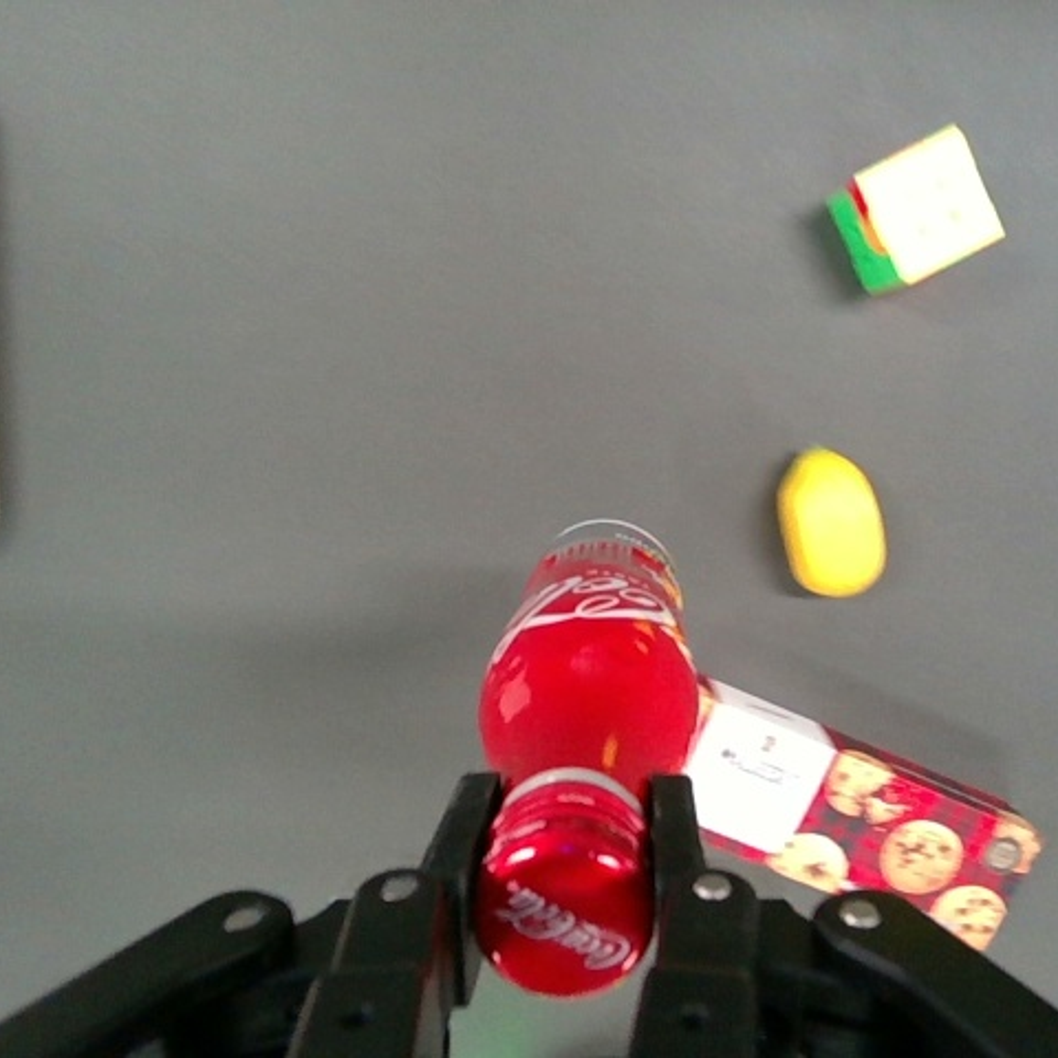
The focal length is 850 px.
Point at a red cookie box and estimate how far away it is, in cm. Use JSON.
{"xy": [801, 799], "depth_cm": 49.3}
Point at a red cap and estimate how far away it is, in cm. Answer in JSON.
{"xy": [567, 882], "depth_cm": 12.8}
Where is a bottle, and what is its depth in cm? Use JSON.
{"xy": [591, 677], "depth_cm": 18.0}
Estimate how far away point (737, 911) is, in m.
0.102
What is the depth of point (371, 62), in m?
0.445
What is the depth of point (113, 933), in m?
0.525
